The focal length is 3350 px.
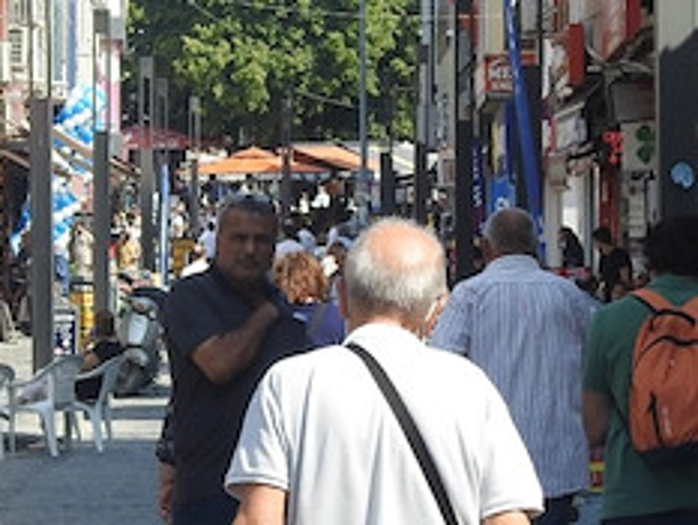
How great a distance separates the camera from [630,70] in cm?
3707

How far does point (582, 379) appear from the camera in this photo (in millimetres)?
10297

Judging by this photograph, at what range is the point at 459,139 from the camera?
123 feet

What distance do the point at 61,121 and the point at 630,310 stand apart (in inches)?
2361

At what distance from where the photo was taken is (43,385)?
88.3 feet

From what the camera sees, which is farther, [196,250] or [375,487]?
[196,250]

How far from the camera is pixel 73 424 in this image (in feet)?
92.4

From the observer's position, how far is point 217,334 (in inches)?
401

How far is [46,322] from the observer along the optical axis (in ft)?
108

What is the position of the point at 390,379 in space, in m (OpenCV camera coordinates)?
(0.08, 0.23, 6.51)

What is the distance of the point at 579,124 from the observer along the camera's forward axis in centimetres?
4746

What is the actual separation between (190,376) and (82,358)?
64.4 ft

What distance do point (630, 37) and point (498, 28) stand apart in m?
35.1

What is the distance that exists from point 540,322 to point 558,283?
18 cm

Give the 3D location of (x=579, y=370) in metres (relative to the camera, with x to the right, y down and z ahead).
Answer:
(0.75, 0.35, 10.94)

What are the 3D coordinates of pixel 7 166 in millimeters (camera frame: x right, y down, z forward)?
(-6424, -1801, 62931)

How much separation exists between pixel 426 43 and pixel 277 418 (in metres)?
68.5

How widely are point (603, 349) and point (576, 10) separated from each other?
3739cm

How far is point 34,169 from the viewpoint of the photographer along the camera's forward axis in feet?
114
